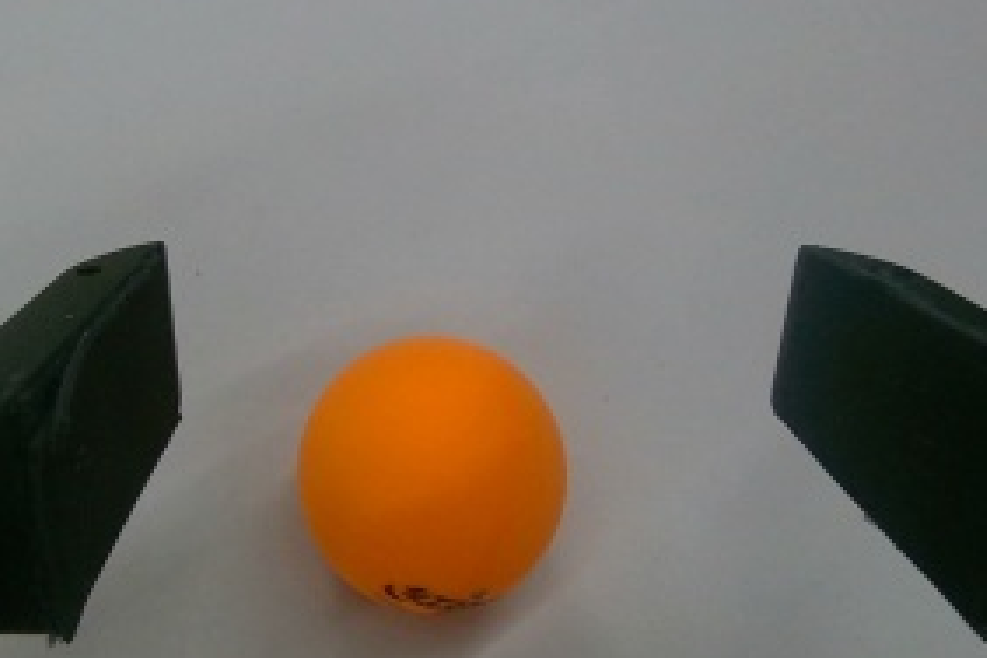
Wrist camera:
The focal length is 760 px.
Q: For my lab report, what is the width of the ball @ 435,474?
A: 0.038 m
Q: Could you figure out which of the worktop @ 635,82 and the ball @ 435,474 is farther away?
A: the worktop
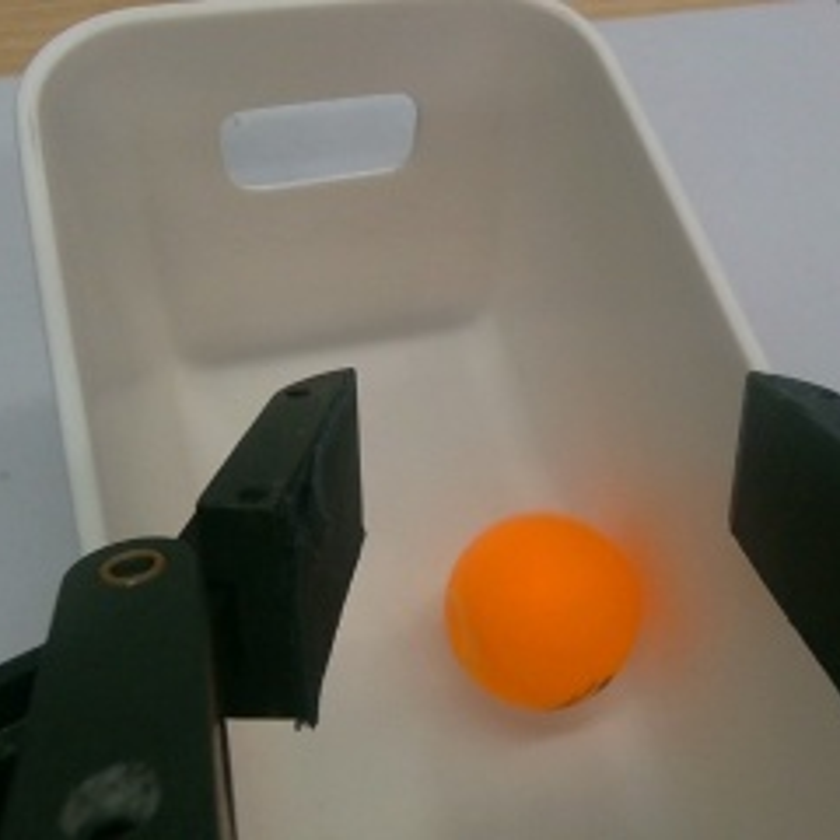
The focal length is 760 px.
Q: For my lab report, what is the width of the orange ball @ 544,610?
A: 0.045 m
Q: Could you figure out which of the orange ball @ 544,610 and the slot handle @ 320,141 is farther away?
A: the slot handle
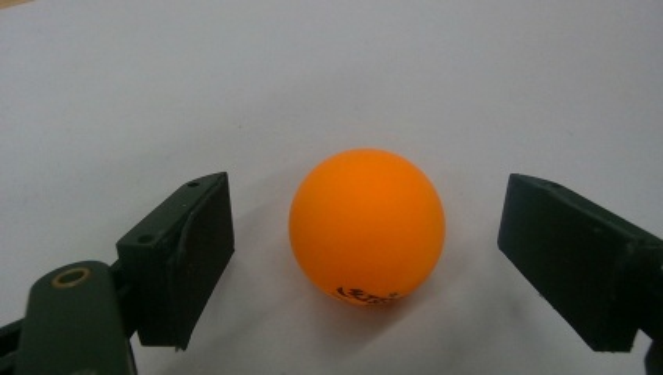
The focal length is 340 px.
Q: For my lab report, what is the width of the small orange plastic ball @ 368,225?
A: 0.039 m
